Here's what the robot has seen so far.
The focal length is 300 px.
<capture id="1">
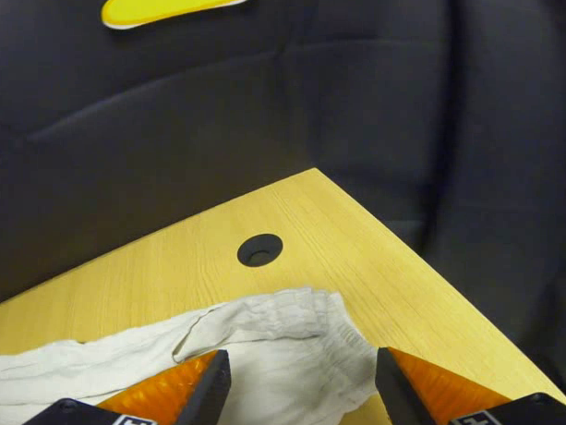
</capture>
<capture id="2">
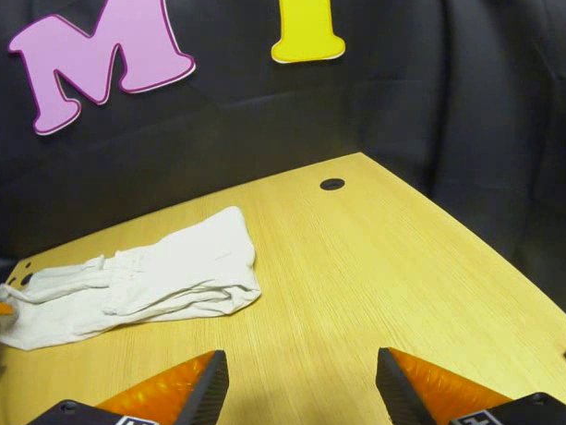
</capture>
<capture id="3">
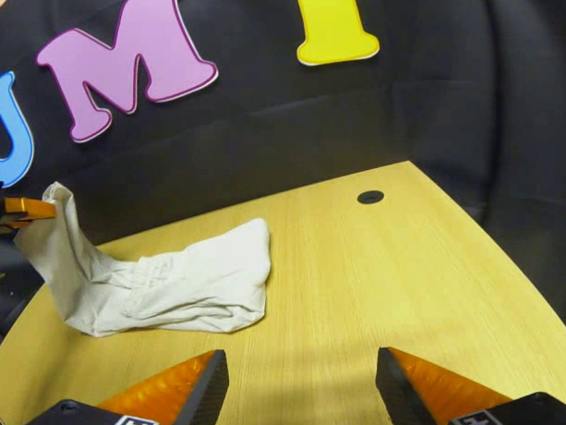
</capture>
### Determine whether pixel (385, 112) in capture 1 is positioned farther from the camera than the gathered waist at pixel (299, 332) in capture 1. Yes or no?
Yes

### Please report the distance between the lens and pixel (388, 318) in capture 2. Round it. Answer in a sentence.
From where the picture was taken, pixel (388, 318) in capture 2 is about 34 cm away.

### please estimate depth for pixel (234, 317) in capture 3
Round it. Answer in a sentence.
The z-distance from the camera to pixel (234, 317) in capture 3 is 39 cm.

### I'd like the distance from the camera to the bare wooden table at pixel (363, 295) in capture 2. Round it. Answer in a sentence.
The bare wooden table at pixel (363, 295) in capture 2 is at a depth of 38 cm.

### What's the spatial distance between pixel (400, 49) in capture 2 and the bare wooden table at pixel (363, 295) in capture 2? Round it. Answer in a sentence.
Pixel (400, 49) in capture 2 and the bare wooden table at pixel (363, 295) in capture 2 are 65 cm apart.

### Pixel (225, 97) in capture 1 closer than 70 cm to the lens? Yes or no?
Yes

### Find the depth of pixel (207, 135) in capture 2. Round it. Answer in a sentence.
The estimated depth of pixel (207, 135) in capture 2 from the camera is 63 cm.

